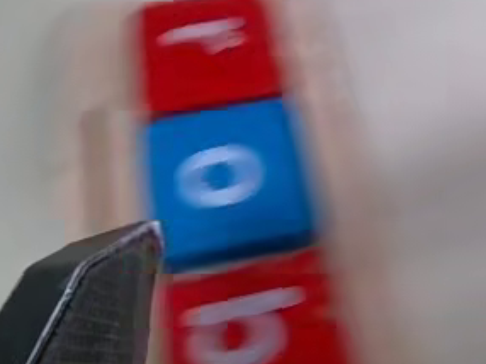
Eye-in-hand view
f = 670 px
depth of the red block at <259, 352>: 0.12 m.
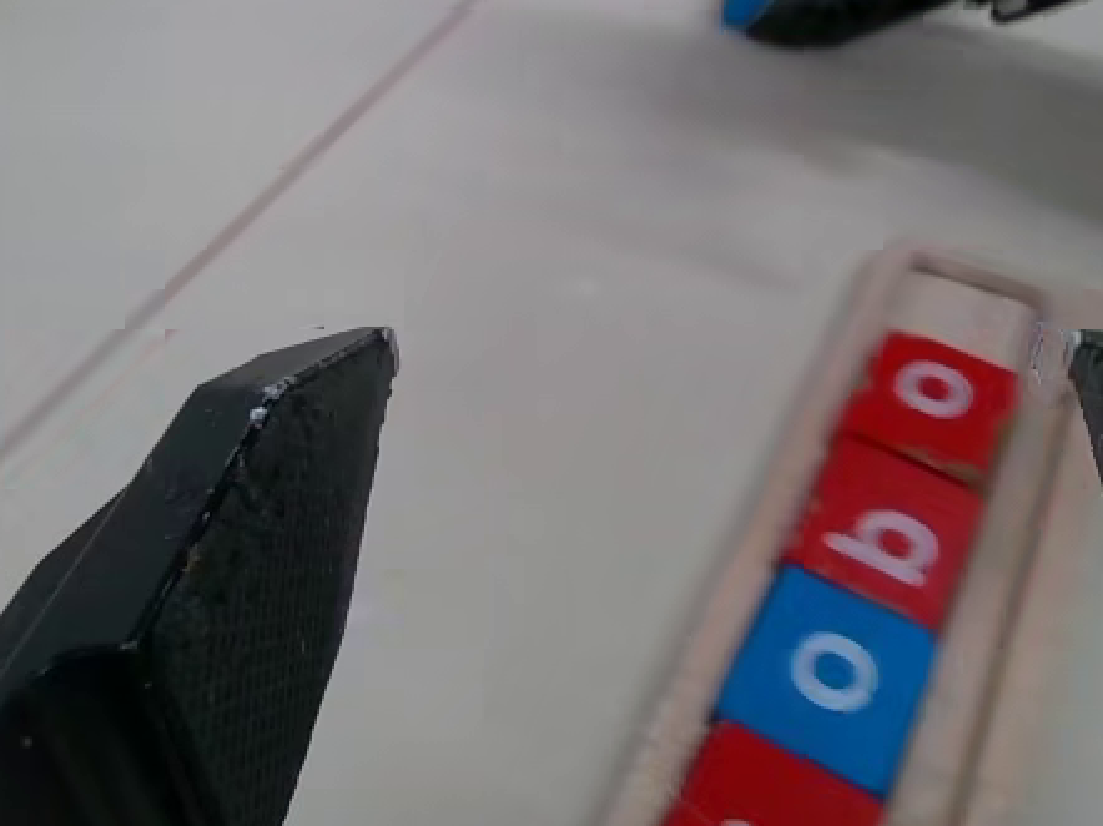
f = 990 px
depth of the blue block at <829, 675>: 0.17 m.
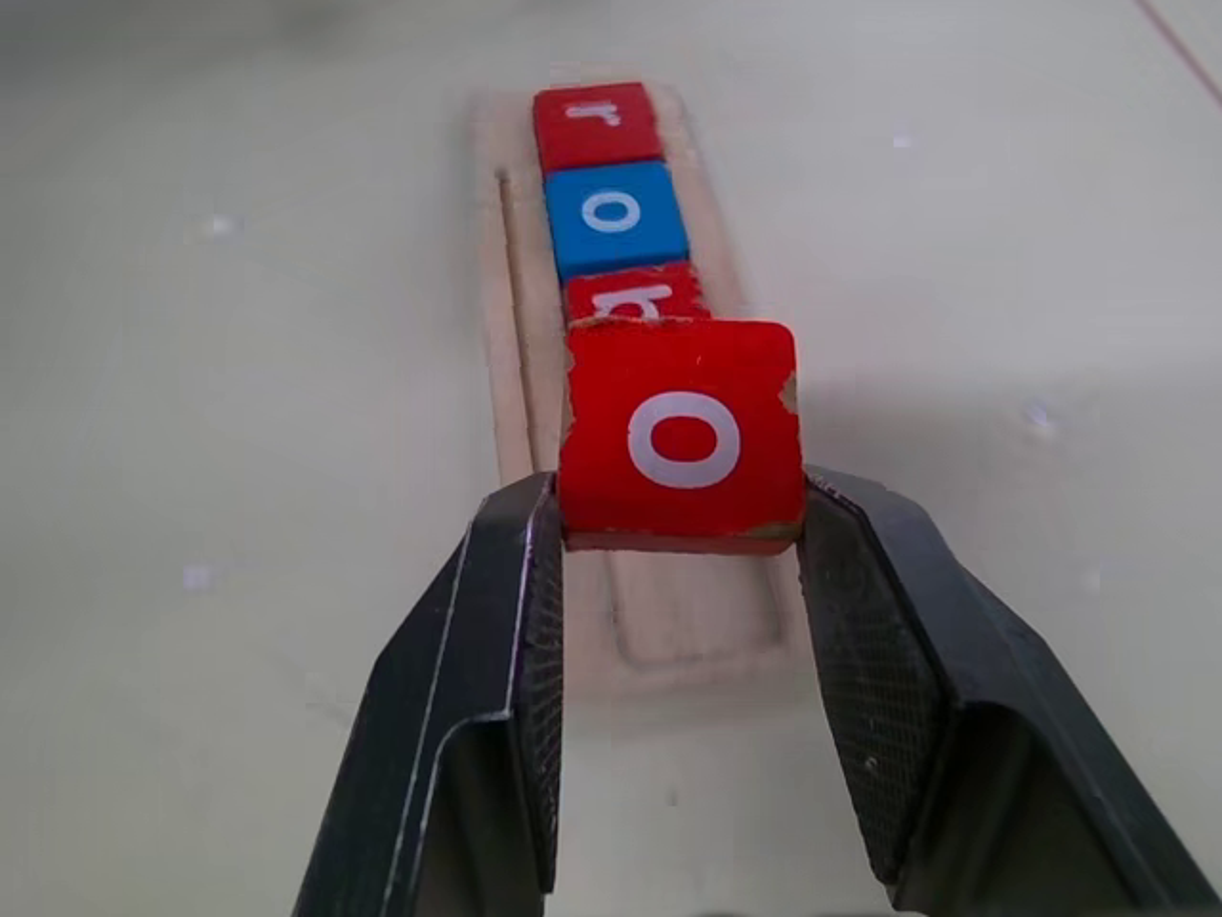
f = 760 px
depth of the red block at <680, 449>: 0.09 m.
